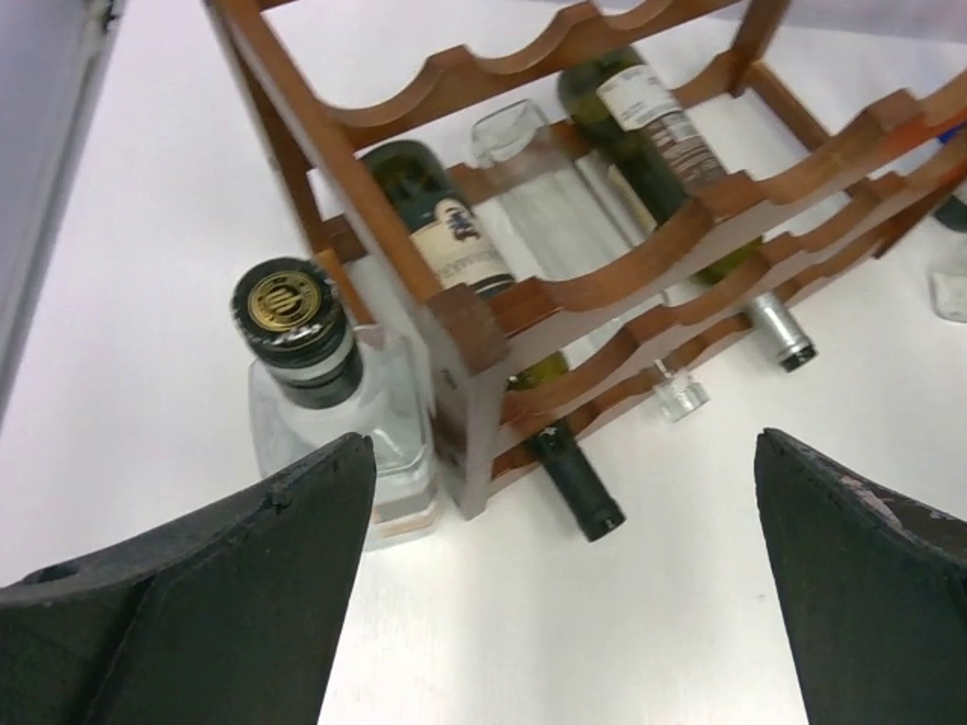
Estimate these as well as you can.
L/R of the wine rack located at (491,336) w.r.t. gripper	left
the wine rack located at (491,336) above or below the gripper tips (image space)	above
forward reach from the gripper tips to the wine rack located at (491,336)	5.1 cm
